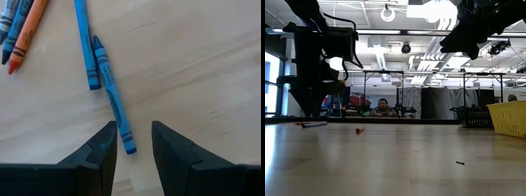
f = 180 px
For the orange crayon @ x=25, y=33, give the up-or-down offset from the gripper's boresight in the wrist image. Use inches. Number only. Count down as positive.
-2

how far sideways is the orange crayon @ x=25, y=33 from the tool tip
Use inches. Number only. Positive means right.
-3

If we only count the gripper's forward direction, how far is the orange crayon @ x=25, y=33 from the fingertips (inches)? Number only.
2

